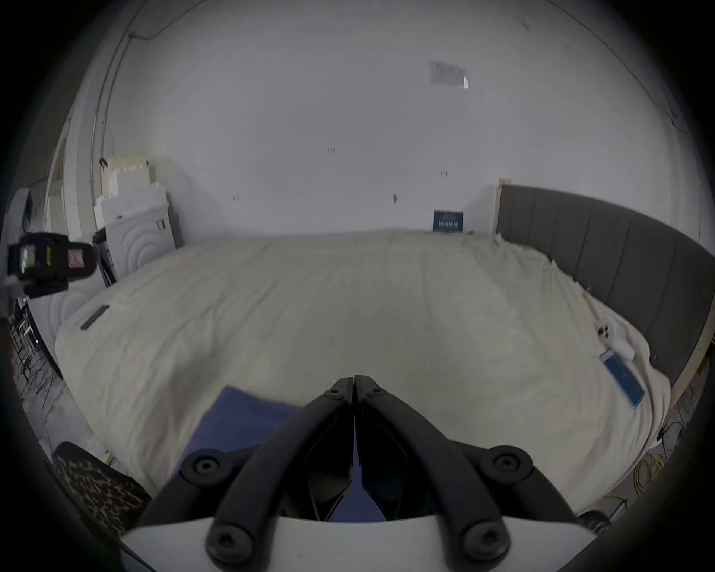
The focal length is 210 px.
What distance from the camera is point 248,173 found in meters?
1.063

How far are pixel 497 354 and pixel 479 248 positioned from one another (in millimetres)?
590

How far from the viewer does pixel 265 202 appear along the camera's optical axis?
1141 millimetres

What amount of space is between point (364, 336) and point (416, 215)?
0.945 metres

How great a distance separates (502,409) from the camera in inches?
8.21

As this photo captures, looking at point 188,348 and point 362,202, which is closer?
point 188,348

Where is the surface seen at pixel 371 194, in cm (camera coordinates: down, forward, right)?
(-50.4, 108.2, 7.2)

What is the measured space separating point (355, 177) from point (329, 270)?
697mm

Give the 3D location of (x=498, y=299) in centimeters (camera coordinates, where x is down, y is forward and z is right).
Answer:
(3.0, 42.4, 32.8)

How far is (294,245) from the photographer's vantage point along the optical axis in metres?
0.883

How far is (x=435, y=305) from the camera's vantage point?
428 millimetres

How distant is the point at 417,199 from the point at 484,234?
41.0cm

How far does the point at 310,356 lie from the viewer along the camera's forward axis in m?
0.323

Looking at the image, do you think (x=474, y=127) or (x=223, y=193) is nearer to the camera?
(x=474, y=127)

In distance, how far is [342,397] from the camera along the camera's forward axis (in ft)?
0.270

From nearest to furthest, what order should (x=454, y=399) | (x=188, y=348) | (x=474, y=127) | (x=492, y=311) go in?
(x=454, y=399)
(x=188, y=348)
(x=492, y=311)
(x=474, y=127)

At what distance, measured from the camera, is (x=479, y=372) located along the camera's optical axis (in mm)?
271

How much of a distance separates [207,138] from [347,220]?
114.9 cm

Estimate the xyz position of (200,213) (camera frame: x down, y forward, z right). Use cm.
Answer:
(-52.9, 119.1, -113.0)

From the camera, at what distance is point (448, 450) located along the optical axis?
4.7cm

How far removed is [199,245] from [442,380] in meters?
1.428

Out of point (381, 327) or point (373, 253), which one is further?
point (373, 253)

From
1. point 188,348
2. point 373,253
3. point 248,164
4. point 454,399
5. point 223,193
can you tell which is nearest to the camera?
point 454,399
